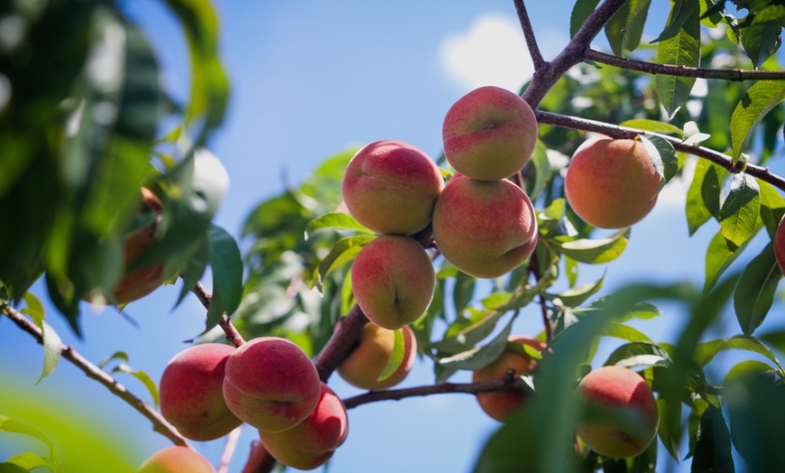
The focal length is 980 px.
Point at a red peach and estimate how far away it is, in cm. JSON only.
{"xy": [484, 226], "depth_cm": 66.4}
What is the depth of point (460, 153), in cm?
67.3
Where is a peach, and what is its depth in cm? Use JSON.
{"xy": [392, 187], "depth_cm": 68.5}
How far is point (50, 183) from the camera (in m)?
0.402
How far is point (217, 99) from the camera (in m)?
0.405
